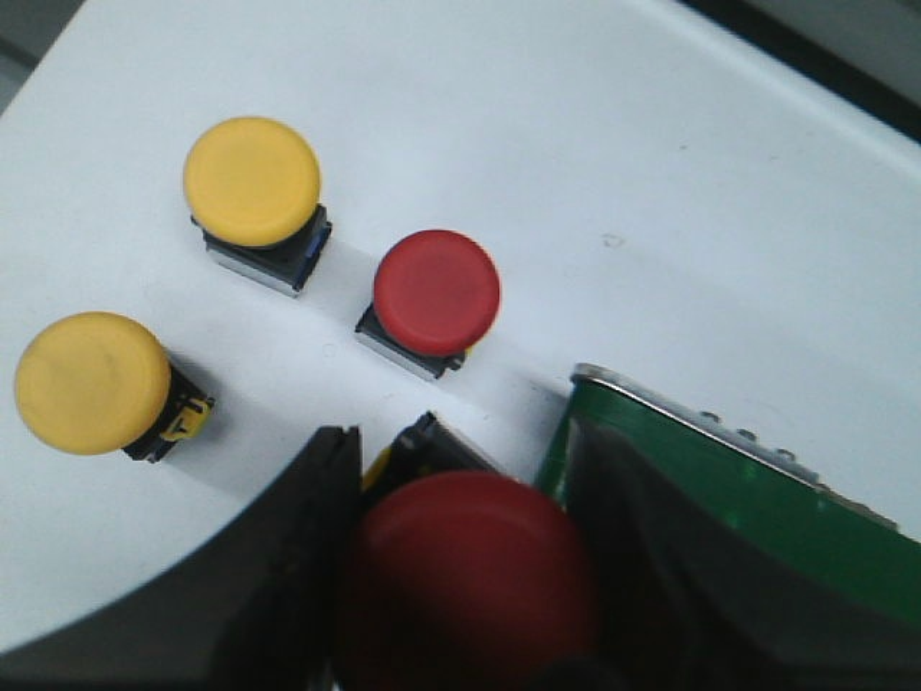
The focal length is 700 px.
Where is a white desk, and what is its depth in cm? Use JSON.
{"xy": [605, 143], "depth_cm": 31.2}
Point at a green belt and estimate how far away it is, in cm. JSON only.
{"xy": [708, 481], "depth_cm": 21.7}
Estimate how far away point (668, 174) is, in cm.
31.4
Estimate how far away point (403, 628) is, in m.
0.097
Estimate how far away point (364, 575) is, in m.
0.101
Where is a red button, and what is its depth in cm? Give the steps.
Location: (469, 585)
Edge pixels: (340, 580), (590, 580)
Size in pixels = 590 − 340 = 250 px
Physical size ≈ 3.6 cm
Distance = focal length × physical size ÷ size in pixels = 700 × 3.6 ÷ 250 = 10.1 cm
